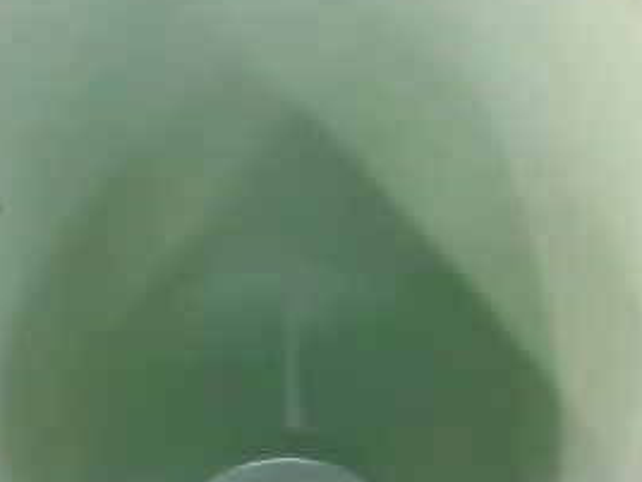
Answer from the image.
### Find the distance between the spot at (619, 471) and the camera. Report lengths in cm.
10.8 centimetres.

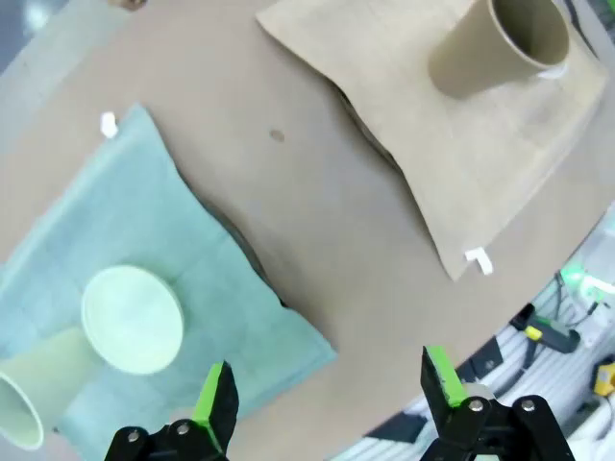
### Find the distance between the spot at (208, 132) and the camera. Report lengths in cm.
34.4 centimetres.

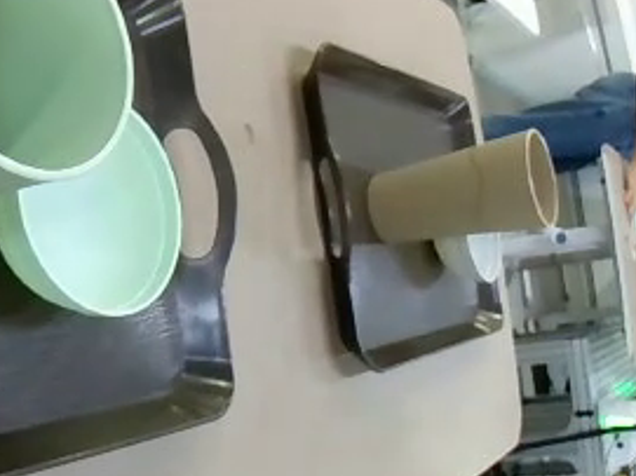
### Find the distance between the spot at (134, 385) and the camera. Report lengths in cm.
48.2 centimetres.

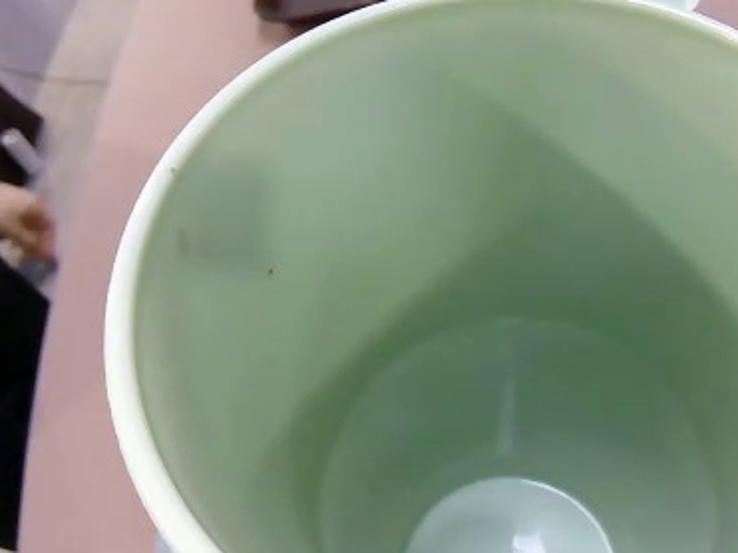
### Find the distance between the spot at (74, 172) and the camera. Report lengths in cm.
190.3 centimetres.

